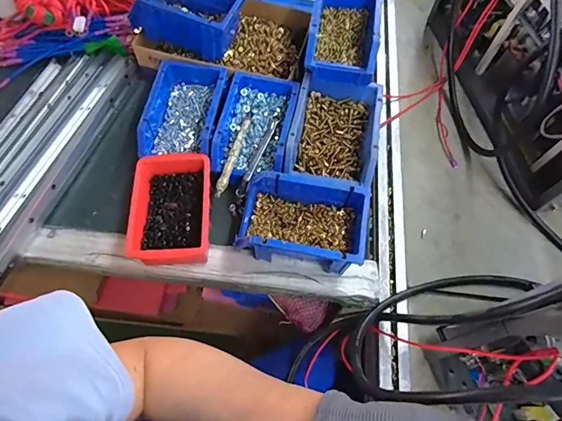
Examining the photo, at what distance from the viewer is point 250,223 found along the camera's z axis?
1.641ft

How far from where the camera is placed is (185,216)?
516 mm

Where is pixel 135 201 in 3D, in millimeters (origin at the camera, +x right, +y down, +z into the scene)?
(-189, -12, 491)

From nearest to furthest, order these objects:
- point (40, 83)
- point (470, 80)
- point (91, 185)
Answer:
point (91, 185)
point (40, 83)
point (470, 80)

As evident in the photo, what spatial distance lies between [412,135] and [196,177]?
1.228 ft

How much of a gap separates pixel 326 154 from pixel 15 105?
0.49 metres

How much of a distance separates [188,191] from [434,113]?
1.473ft

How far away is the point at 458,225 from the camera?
586 millimetres

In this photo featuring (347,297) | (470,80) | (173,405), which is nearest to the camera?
(173,405)

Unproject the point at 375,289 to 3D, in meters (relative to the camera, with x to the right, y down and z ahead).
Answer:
(0.124, 0.104, 0.498)

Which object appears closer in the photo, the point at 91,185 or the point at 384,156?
the point at 91,185

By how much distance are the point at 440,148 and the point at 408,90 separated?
13.5 cm

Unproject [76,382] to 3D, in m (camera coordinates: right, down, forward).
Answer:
(-0.140, 0.117, 0.258)

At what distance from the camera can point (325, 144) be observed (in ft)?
1.88

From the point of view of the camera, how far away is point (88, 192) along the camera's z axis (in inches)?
21.45

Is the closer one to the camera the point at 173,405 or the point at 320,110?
the point at 173,405

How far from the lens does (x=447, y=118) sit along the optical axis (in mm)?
669

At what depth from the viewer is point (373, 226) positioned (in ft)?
1.81

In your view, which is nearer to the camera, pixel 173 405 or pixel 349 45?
pixel 173 405

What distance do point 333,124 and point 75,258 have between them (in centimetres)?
41.3

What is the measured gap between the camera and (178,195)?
21.01 inches

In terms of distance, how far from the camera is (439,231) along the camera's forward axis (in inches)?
22.48

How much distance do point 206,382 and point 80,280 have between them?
622 millimetres
